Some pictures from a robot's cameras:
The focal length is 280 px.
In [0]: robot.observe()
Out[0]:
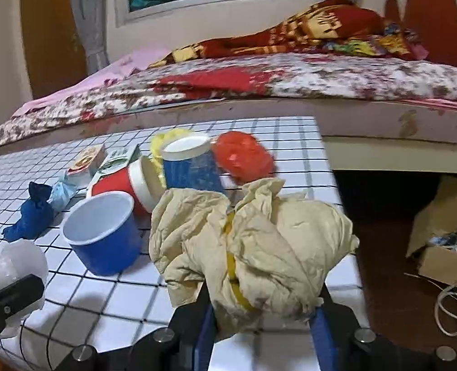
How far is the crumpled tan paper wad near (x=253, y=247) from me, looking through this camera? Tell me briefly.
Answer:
I'd say 9.8 cm.
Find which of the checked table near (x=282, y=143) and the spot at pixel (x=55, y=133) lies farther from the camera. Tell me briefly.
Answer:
My answer is the spot at pixel (x=55, y=133).
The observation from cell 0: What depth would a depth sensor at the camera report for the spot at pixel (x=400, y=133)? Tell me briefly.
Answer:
Approximately 60.1 cm.
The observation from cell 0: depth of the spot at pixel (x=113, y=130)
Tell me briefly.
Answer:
71.5 cm.
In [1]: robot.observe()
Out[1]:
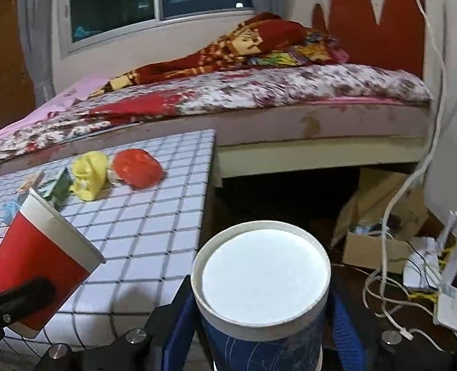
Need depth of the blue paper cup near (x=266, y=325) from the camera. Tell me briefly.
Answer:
7.8 cm.
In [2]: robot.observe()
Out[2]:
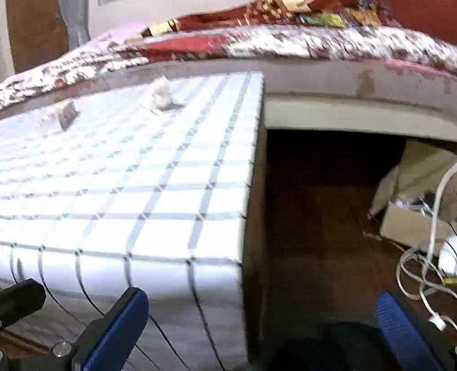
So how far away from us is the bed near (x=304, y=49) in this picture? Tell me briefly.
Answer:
59.9 cm, roughly.
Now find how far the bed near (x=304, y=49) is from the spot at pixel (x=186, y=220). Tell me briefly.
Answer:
roughly 57.5 cm
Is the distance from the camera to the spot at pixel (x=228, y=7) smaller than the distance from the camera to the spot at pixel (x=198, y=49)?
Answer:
No
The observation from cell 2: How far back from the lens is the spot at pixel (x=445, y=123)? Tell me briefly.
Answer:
Estimated at 63.8 cm.
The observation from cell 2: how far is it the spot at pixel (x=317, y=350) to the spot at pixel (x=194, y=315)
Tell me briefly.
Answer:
Somewhere around 26.5 cm.
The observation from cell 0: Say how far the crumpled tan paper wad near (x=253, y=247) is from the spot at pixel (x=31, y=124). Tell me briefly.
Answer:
That's roughly 98.6 cm.
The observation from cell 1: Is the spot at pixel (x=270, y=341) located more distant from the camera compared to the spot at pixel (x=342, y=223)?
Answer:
No
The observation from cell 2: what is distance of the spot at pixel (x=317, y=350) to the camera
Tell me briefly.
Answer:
Roughly 34.5 cm.
